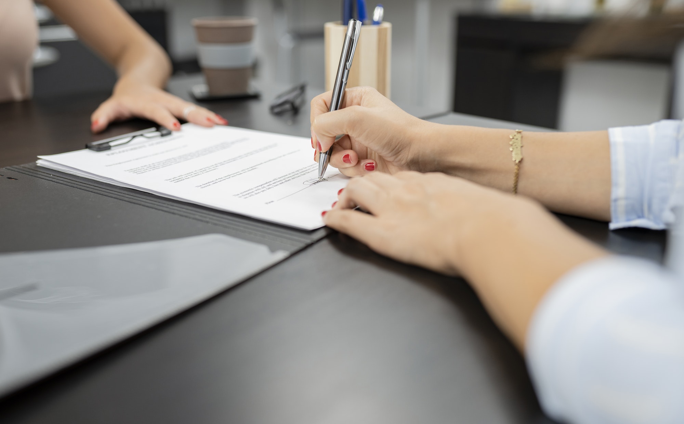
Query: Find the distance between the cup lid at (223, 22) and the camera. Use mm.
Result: approximately 844 mm
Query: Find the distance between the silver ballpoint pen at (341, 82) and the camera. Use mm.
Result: approximately 606 mm
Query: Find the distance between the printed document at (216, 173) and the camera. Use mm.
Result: approximately 608 mm
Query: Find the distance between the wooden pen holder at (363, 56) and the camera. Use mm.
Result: approximately 760 mm
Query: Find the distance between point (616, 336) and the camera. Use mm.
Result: approximately 350 mm
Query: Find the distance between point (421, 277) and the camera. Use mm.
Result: approximately 458 mm
